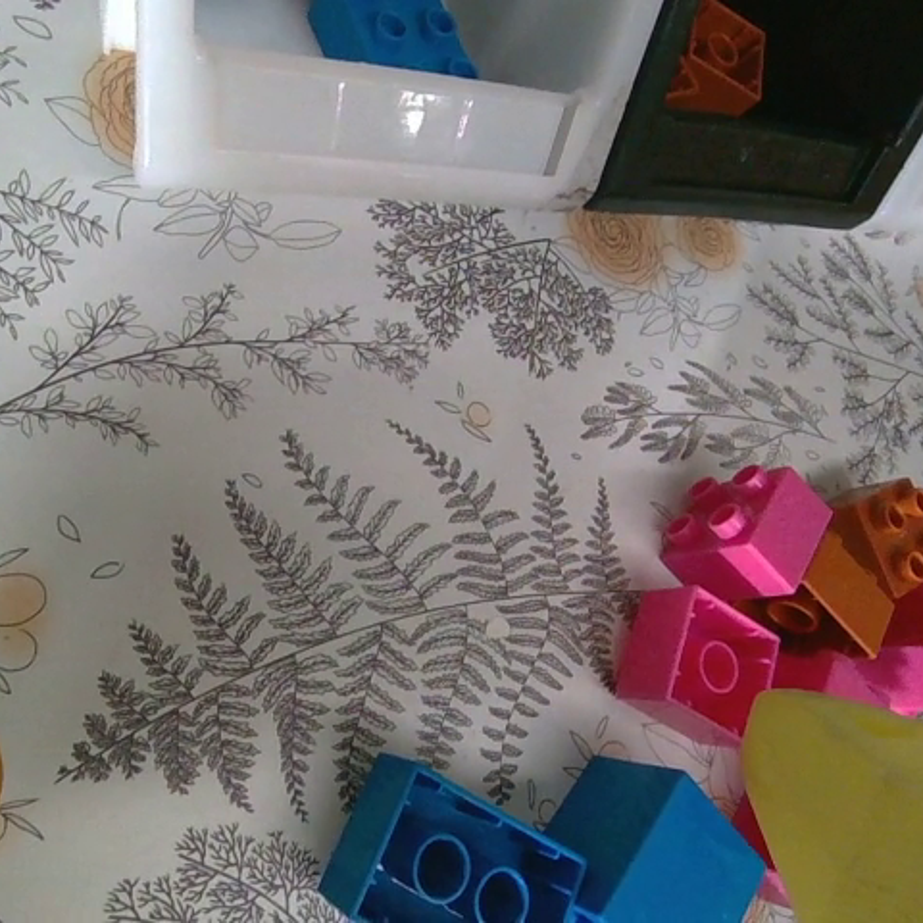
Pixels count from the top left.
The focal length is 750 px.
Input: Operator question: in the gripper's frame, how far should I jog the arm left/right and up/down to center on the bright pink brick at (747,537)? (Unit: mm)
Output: 101 mm right / 31 mm down
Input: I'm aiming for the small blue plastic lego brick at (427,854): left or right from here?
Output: Right
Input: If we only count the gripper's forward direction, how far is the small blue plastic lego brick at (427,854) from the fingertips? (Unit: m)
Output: 0.036 m
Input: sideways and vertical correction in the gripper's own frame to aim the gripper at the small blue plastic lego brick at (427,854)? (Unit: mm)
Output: 14 mm right / 71 mm down
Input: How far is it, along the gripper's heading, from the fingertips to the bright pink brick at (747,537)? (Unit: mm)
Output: 99 mm
